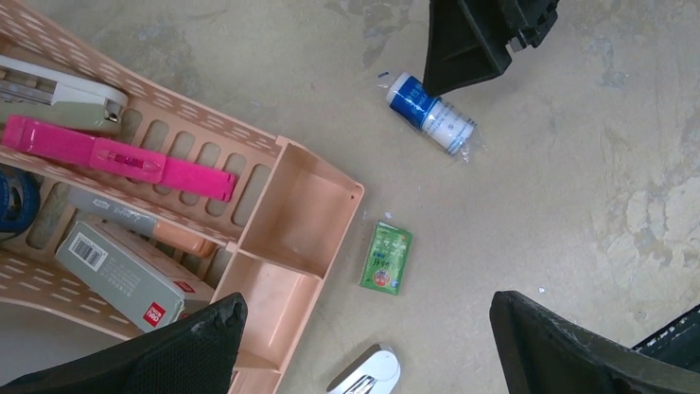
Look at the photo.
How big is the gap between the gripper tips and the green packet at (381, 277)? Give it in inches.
8.1
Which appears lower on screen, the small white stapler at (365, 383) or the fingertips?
the small white stapler at (365, 383)
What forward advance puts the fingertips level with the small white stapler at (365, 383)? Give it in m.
0.056
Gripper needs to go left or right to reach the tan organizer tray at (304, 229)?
left
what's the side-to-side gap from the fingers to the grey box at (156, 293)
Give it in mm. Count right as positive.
-153
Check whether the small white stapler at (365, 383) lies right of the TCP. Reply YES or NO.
NO
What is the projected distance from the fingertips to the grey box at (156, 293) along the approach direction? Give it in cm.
7.0
